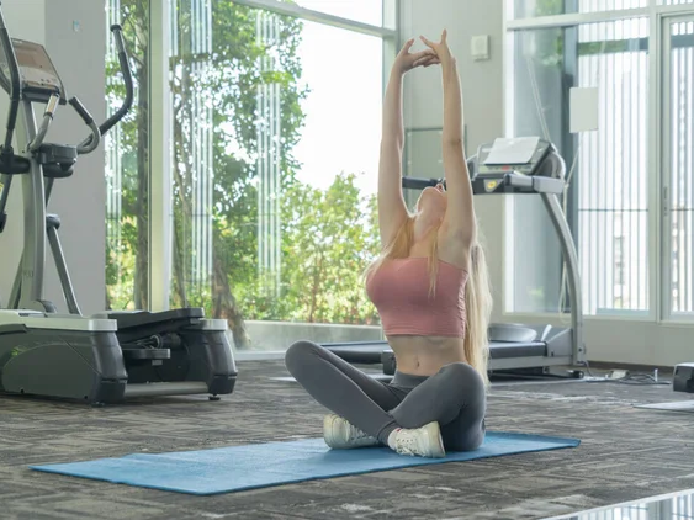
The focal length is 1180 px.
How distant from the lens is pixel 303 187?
856 cm

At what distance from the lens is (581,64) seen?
8.23m

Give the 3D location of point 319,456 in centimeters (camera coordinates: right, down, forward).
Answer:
(-8, 57, 341)

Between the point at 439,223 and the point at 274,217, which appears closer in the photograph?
the point at 439,223

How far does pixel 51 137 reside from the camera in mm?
6557

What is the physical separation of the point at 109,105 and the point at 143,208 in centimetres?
71

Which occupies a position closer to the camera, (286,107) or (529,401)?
(529,401)

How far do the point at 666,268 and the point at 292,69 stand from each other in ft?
9.65

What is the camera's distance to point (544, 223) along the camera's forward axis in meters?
8.48

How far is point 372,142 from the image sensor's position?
9.14 metres

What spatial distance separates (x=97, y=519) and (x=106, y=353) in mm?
2601

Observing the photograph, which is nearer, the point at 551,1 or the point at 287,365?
the point at 287,365

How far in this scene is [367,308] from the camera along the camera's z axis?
903 centimetres

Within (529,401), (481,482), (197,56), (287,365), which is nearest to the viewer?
(481,482)

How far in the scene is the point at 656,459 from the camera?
11.7 feet

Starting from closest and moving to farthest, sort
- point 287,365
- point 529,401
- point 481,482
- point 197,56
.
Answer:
point 481,482, point 287,365, point 529,401, point 197,56

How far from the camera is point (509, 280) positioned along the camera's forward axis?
28.1 feet

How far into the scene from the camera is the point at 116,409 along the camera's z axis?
493 cm

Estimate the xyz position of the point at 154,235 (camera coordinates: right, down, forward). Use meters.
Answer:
(-1.25, -0.16, 7.65)

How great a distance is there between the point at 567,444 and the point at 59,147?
2.83m

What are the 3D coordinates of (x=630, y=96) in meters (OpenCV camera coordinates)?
(1.92, -1.10, 7.97)

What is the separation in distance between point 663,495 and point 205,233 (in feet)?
17.7

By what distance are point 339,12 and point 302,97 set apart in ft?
2.58
